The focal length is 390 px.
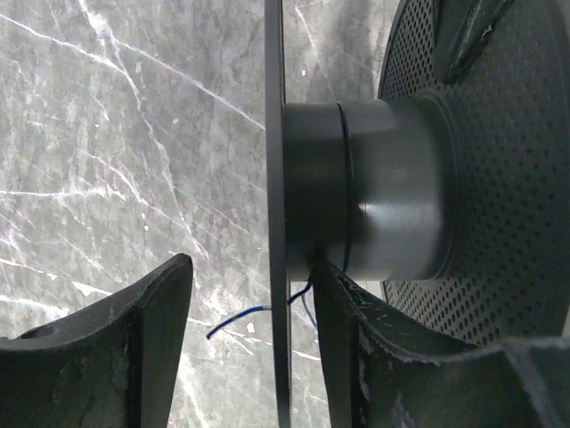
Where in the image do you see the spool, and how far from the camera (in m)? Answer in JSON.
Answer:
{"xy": [372, 197], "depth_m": 0.142}

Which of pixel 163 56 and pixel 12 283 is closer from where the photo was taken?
pixel 163 56

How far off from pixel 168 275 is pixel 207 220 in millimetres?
198

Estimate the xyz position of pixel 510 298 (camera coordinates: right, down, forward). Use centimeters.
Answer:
(6.4, 2.4, 11.2)

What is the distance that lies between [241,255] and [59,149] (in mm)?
193

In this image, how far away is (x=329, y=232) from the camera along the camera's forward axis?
145mm

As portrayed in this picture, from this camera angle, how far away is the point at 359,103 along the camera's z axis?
160mm

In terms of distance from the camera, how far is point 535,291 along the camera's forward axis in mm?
100

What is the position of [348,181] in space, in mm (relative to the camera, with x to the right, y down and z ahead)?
(23, -12, 143)

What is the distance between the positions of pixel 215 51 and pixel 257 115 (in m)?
0.059

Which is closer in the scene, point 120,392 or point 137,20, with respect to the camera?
point 120,392

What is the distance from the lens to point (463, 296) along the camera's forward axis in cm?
14.0

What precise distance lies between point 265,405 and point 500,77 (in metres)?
0.298

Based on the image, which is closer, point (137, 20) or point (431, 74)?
point (431, 74)

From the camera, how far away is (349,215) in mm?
144

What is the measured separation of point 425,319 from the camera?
0.174m

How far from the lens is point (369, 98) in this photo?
0.272 meters

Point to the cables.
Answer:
[237,316]

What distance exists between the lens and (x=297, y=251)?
0.147m
